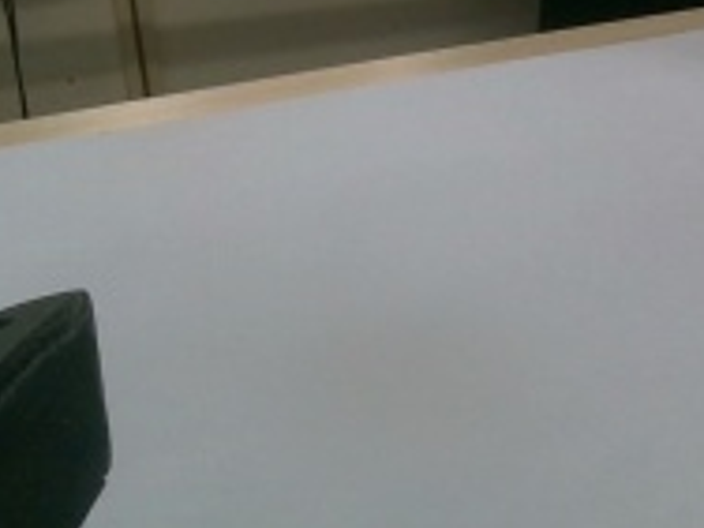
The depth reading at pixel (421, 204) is 34.3 cm.
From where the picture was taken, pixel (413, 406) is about 23.6 cm away.
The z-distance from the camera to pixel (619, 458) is 21.5 cm.
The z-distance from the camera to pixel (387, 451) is 22.1 cm.
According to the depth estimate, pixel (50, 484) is 8.2 cm from the camera.
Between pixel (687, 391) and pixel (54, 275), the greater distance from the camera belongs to pixel (54, 275).
